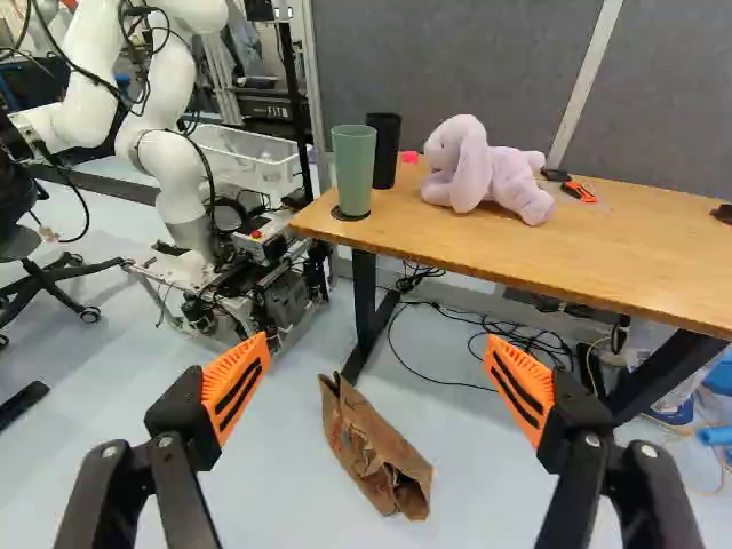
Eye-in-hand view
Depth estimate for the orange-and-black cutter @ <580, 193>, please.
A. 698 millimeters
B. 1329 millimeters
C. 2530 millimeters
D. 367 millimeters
A
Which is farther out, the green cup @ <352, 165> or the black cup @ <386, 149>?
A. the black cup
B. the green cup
A
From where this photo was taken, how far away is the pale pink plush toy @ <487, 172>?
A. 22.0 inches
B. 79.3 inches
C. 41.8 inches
A
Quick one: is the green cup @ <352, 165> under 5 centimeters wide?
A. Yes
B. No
B
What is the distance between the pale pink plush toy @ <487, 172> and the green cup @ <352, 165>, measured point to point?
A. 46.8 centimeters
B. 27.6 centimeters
B
